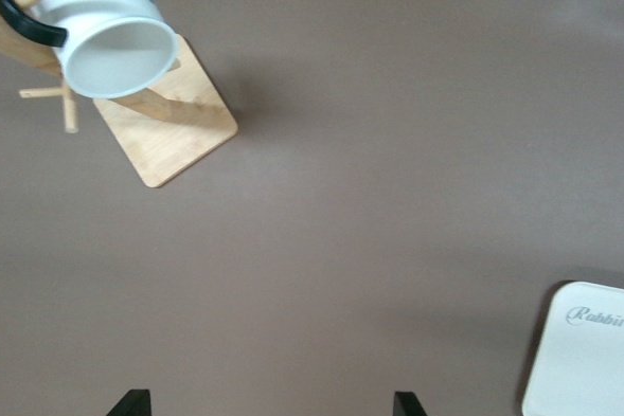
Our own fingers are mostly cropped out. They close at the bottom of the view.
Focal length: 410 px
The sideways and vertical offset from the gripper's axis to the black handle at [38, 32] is 17.1 centimetres to the left and 20.9 centimetres up.
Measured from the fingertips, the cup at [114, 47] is 30.6 centimetres away.
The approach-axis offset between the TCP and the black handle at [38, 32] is 13.9 centimetres.
